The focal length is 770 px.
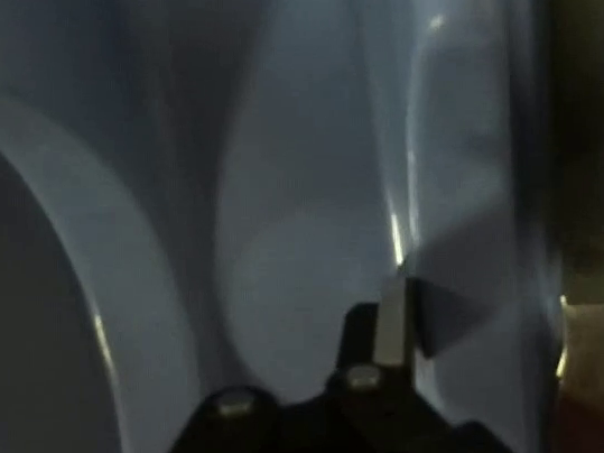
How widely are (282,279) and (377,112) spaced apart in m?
0.04

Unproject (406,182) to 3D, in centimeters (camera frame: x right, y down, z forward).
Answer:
(2.1, -0.9, 15.2)

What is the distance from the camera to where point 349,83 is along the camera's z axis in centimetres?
14.7

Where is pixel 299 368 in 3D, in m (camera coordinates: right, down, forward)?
(0.000, 0.031, 0.172)

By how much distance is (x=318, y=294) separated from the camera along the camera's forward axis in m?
0.17

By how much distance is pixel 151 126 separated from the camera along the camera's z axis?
15.4 cm

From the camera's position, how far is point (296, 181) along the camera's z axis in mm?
156

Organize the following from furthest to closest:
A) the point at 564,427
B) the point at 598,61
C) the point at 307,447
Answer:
the point at 564,427
the point at 598,61
the point at 307,447

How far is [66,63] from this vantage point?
0.490 ft

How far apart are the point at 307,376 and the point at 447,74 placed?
0.07 m

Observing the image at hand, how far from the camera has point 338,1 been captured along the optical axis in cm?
14.2

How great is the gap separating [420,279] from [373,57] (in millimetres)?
46

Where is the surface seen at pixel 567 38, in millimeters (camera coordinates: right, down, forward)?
(49, -35, 136)

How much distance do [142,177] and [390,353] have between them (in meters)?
0.06

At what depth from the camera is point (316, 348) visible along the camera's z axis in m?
0.17

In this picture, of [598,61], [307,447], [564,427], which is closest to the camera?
[307,447]

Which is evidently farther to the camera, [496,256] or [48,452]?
[48,452]

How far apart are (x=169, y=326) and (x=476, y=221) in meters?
0.07

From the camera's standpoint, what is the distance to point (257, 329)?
17.0cm

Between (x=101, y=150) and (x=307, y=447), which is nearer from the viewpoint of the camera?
(x=307, y=447)

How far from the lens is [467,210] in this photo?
0.491 feet

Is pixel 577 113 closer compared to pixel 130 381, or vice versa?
pixel 577 113

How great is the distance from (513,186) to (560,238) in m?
0.01
